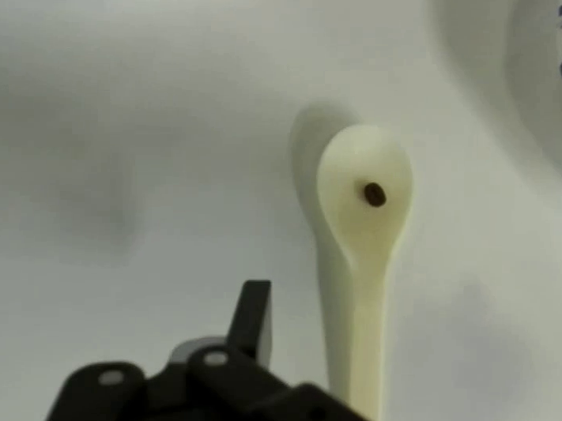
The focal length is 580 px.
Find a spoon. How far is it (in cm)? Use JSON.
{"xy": [369, 254], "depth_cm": 21.1}
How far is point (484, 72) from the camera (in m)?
0.243
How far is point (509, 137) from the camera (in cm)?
23.9
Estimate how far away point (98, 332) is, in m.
0.189
